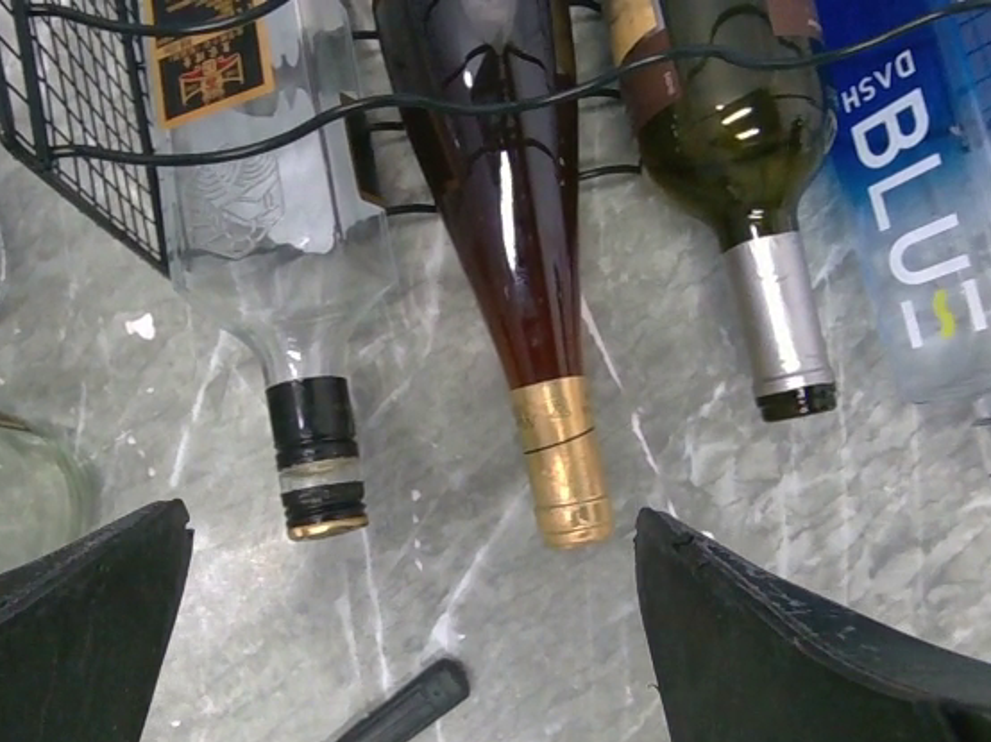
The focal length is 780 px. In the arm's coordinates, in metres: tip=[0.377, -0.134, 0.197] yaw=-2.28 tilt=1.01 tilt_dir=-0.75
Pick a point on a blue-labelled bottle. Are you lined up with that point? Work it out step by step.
Blue-labelled bottle: at (988, 267)
Where the gripper would land if it went straight down: (399, 525)
Error right in the image ≈ 0.205 m
Error up in the image ≈ 0.093 m
Image right, in the arm's axes = (cos(yaw), sin(yaw)) = (cos(-2.28), sin(-2.28)) = (-0.651, -0.759)
Image up, in the arm's axes = (-sin(yaw), cos(yaw)) = (0.759, -0.651)
Move = error right × image right + error up × image up = 0.205 × (-0.651, -0.759) + 0.093 × (0.759, -0.651) = (-0.063, -0.216) m
Target = tip + move = (0.377, -0.134) + (-0.063, -0.216) = (0.314, -0.350) m
Distance to move = √((-0.063)² + (-0.216)²) = 0.225 m
Lined up (within 0.02 m)? 0.225 ≥ 0.02, so no
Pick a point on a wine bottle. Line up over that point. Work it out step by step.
Wine bottle: at (730, 120)
Where the gripper would land if it went straight down: (399, 525)
Error right in the image ≈ 0.115 m
Error up in the image ≈ 0.146 m
Image right, in the arm's axes = (cos(yaw), sin(yaw)) = (cos(-2.28), sin(-2.28)) = (-0.651, -0.759)
Image up, in the arm's axes = (-sin(yaw), cos(yaw)) = (0.759, -0.651)
Move = error right × image right + error up × image up = 0.115 × (-0.651, -0.759) + 0.146 × (0.759, -0.651) = (0.036, -0.182) m
Target = tip + move = (0.377, -0.134) + (0.036, -0.182) = (0.413, -0.316) m
Distance to move = √(0.036² + (-0.182)²) = 0.186 m
Already lined up (within 0.02 m)? 0.186 ≥ 0.02, so no
